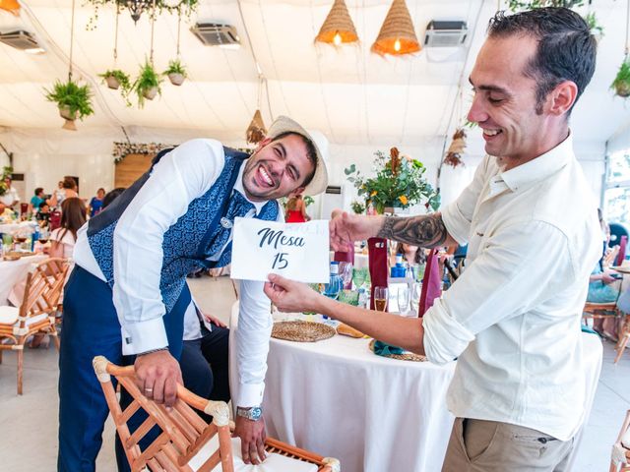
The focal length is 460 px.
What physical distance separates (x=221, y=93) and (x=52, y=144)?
740 cm

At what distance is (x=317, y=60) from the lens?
29.1ft

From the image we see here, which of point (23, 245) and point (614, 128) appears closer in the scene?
point (23, 245)

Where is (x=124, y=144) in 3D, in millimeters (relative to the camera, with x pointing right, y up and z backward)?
(-5830, 2817, -14188)

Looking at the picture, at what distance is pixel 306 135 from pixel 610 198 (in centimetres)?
1229

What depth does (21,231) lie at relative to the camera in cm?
604

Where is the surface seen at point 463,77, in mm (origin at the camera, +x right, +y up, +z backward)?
(2866, 3076, -8969)

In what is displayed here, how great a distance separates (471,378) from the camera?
109cm

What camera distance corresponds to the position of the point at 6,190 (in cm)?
945

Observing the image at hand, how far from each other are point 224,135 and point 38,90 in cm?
475

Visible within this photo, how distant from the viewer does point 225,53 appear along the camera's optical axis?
929 centimetres

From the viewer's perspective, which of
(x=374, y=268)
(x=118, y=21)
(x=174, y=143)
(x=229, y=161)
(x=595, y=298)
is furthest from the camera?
(x=174, y=143)

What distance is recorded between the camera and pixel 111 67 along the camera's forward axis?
32.0 feet

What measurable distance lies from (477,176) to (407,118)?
10.2 metres

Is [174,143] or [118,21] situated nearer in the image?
[118,21]

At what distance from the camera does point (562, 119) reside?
1018 millimetres

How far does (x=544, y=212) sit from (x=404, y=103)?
1014 centimetres

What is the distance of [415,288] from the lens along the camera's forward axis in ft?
9.29

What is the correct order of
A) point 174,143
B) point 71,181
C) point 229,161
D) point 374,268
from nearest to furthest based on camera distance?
point 229,161 → point 374,268 → point 71,181 → point 174,143

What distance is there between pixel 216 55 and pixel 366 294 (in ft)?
26.1

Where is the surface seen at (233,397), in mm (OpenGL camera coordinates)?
(-373, -743, -2127)

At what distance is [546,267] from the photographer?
92 centimetres

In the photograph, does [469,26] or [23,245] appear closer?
[23,245]
